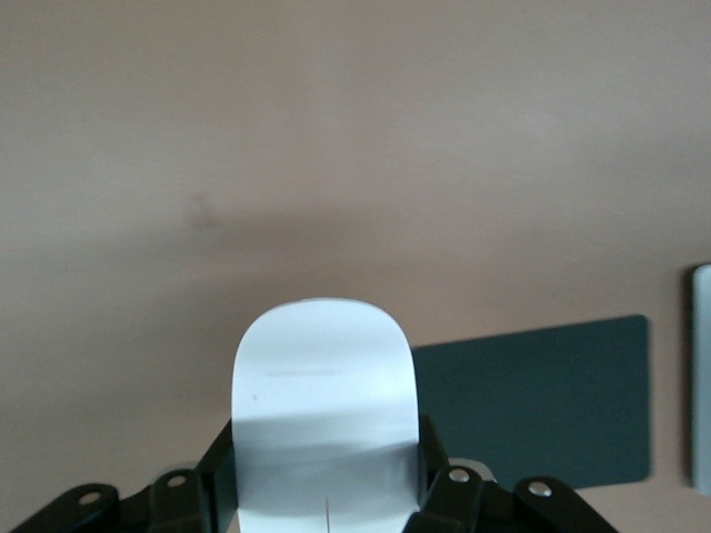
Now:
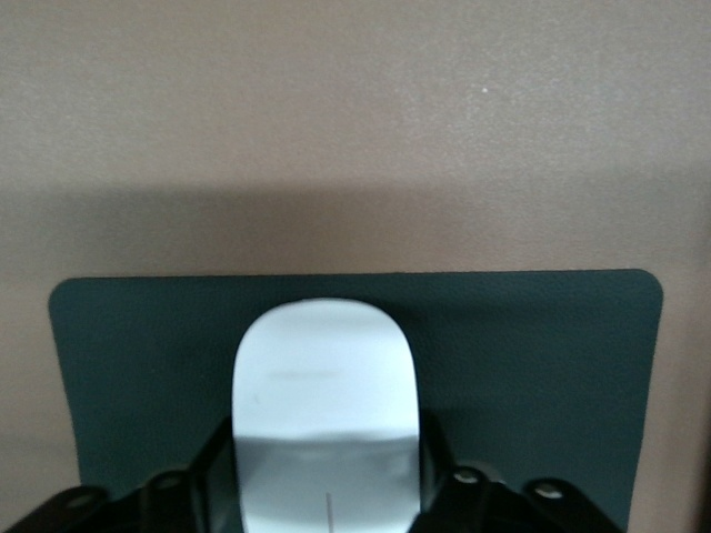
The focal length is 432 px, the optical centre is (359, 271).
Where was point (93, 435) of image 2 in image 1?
[425, 410]
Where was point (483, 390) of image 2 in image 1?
[586, 370]
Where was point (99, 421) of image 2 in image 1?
[427, 404]
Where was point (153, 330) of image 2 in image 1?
[451, 363]
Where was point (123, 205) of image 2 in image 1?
[440, 318]
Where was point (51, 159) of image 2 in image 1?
[412, 304]
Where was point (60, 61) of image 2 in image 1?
[418, 271]
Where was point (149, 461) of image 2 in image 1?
[448, 418]
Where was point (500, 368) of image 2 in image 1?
[592, 360]
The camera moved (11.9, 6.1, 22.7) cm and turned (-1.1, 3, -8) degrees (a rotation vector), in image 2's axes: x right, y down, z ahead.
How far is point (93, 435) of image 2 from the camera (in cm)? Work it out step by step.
In image 1: (425, 410)
Lens distortion: small
Corrected for the turn = (425, 410) rotated by (1.1, -3, 8) degrees = (383, 406)
Shift in x = 383 - 93 = 290 px
Pixels from centre = 383 - 359 = 24 px
Depth = (focal length * move right - pixels from centre * move ahead) / shift = (432 * 11.9 - 24 * 22.7) / 290 = (5140.8 - 544.8) / 290 = 4596 / 290 = 15.8 cm
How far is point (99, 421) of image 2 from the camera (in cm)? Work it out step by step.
In image 1: (427, 404)
Lens distortion: small
Corrected for the turn = (427, 404) rotated by (1.1, -3, 8) degrees = (385, 401)
Shift in x = 385 - 99 = 286 px
Pixels from centre = 385 - 359 = 26 px
Depth = (focal length * move right - pixels from centre * move ahead) / shift = (432 * 11.9 - 26 * 22.7) / 286 = (5140.8 - 590.2) / 286 = 4550.6 / 286 = 15.9 cm
